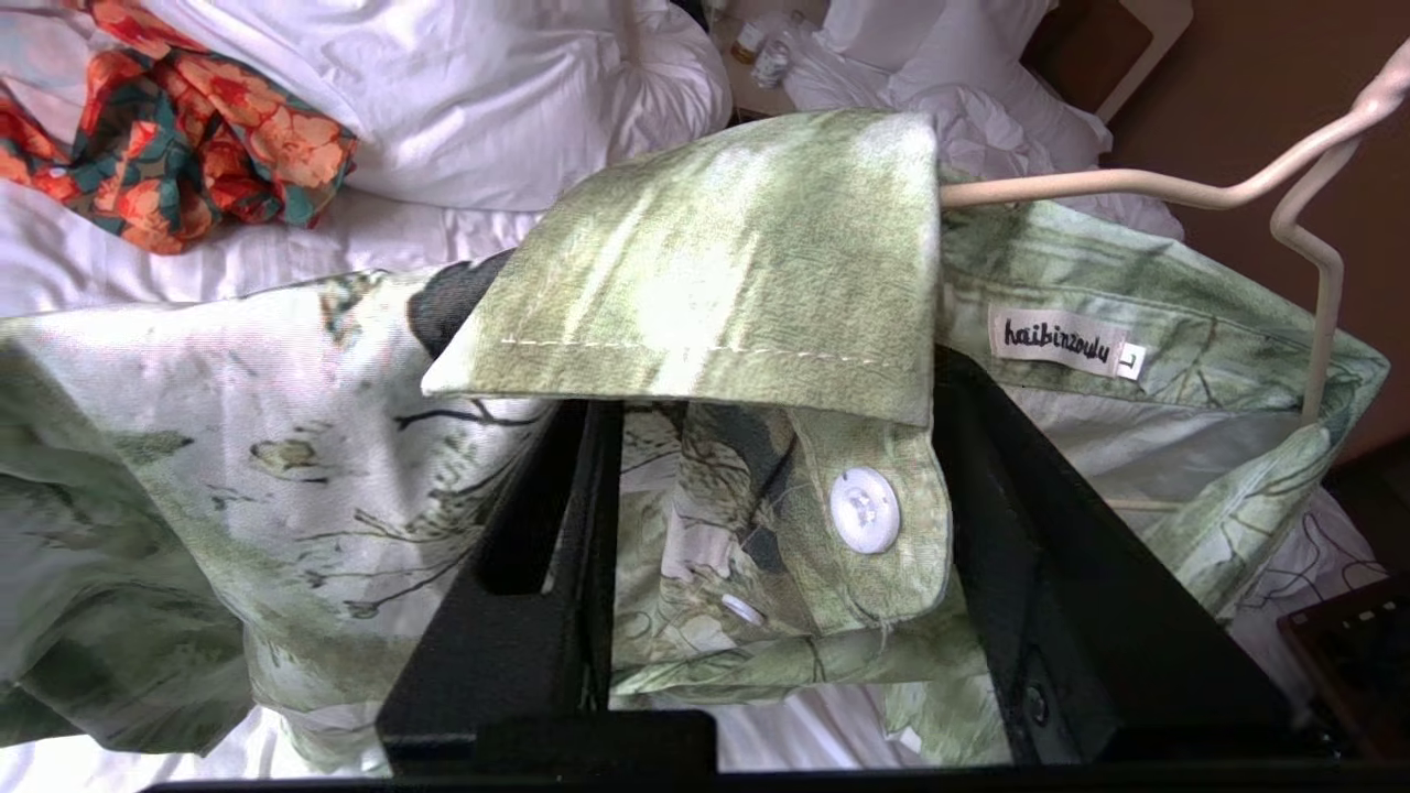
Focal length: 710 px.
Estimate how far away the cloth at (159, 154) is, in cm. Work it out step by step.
Physical size ~ 22.0 cm
Opposite edges: (114, 232), (219, 55)
Size in the image = sqrt((219 - 114)**2 + (232 - 55)**2) = 206 px
Depth = focal length * physical size / size in the image = 710 * 22.0 / 206 = 75.8 cm
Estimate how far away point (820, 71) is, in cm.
184.3
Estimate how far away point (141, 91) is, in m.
0.689
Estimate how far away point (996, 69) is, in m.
1.960
